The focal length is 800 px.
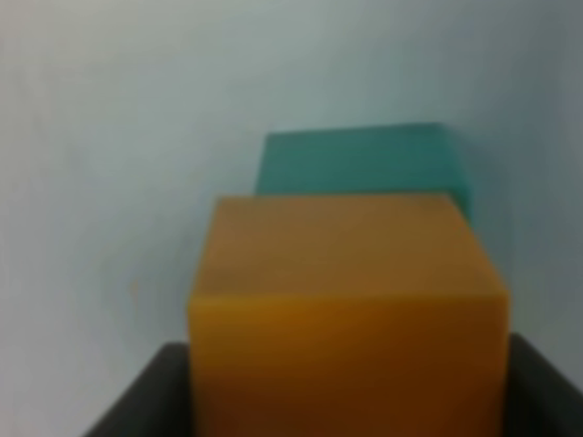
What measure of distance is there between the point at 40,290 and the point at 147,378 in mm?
88

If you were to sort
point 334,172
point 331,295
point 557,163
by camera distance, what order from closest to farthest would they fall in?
point 331,295
point 334,172
point 557,163

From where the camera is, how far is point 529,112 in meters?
0.177

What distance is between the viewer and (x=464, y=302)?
0.104 metres

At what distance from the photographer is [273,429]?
0.358ft

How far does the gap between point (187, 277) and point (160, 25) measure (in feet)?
0.193

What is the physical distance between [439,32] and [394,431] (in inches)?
3.65

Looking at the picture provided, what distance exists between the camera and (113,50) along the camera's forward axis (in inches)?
6.69

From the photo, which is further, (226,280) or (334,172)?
(334,172)

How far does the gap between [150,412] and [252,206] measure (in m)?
0.043

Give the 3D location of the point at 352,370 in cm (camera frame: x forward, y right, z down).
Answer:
(10.6, 0.8, 2.0)

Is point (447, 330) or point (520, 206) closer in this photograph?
point (447, 330)

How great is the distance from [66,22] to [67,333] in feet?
0.242

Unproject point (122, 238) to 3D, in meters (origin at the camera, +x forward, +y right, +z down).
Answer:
(0.186, -0.039, 0.004)

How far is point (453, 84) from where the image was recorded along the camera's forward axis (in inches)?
6.84

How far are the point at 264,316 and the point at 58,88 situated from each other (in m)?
0.093

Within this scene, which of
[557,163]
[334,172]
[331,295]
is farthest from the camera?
[557,163]

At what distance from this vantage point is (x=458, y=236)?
122mm

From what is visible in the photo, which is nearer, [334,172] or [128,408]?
[128,408]

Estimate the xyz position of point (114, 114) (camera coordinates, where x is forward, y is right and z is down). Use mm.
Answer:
(175, -39, -23)

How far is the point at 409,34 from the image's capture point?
170 mm

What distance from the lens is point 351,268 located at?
111 mm

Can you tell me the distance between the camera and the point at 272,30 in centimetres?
16.9
